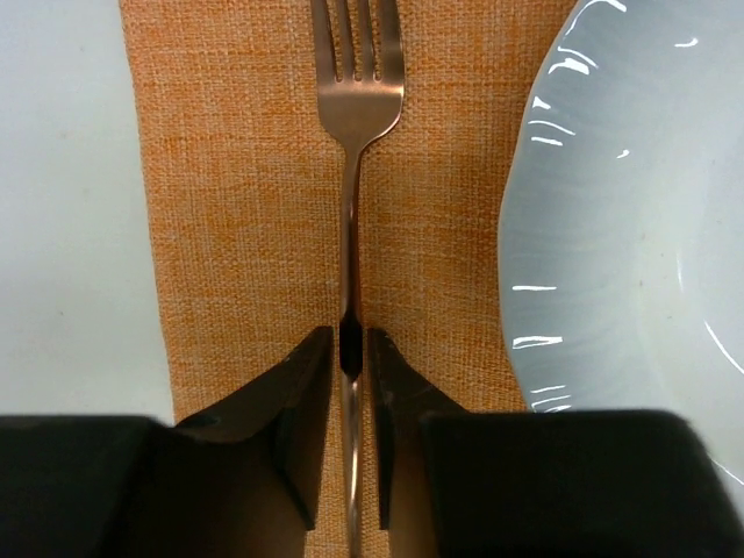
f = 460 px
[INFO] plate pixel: <628, 233>
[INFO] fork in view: Yes.
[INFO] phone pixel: No phone in this image.
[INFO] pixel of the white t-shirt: Can't see any white t-shirt.
